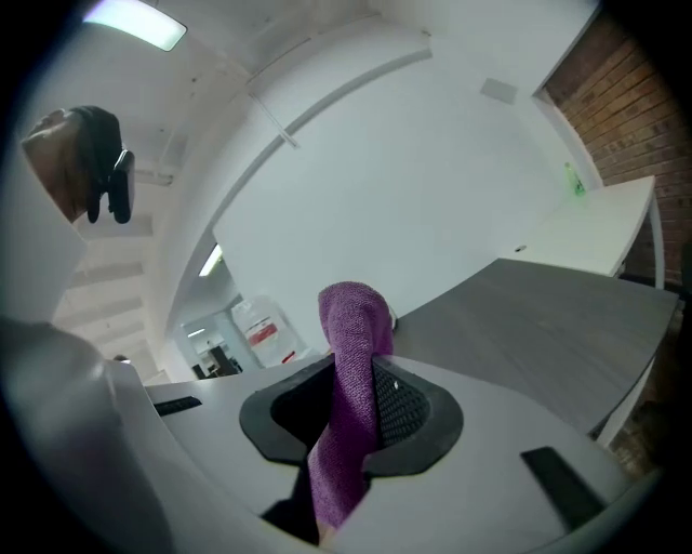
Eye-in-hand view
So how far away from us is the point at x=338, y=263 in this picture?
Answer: 0.91 metres
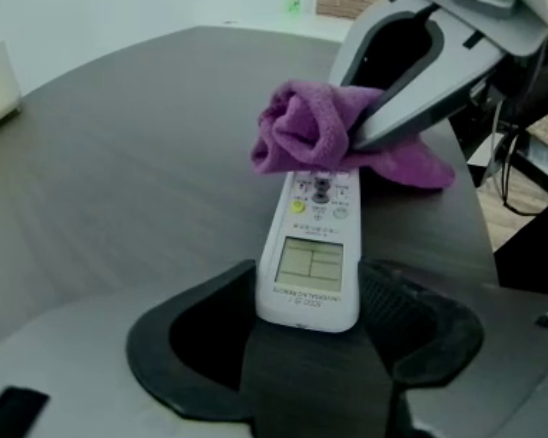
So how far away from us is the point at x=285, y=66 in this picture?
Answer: 0.31 metres
